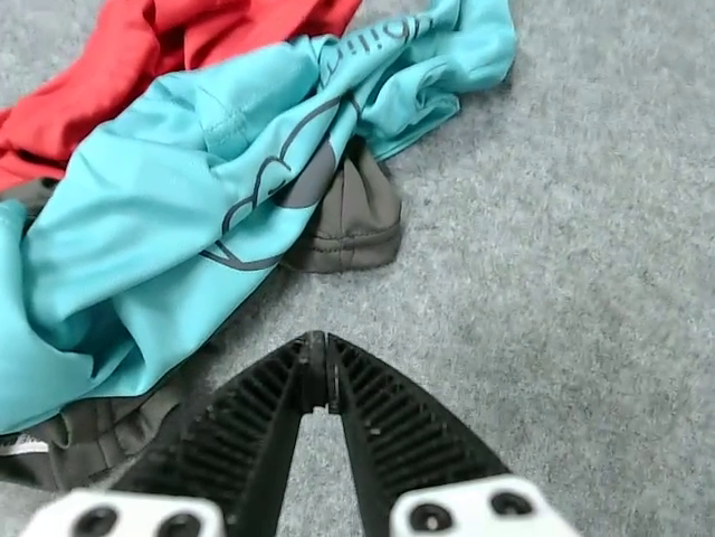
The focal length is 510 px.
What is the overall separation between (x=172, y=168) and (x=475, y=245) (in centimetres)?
14.8

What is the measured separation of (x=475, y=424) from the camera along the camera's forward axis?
23.5cm

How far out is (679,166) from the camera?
0.27 meters

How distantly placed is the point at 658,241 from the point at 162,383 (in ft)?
0.81

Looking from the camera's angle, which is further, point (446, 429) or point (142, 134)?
point (142, 134)

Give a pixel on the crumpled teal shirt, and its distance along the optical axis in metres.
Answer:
(169, 214), 0.208 metres

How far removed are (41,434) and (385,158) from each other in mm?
200

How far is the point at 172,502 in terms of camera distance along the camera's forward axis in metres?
0.07

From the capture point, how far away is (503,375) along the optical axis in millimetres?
240

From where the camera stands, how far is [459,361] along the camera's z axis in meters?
0.24

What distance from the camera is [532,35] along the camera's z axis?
0.29 meters

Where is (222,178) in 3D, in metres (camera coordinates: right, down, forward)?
(-0.051, -0.036, 0.215)

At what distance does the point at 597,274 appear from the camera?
0.828 ft

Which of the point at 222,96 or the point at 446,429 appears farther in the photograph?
the point at 222,96

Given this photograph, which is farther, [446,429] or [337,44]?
[337,44]

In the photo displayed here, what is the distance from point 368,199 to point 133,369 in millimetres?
125

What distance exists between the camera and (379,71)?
10.25 inches

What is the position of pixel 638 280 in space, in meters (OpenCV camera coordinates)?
(0.145, 0.009, 0.251)
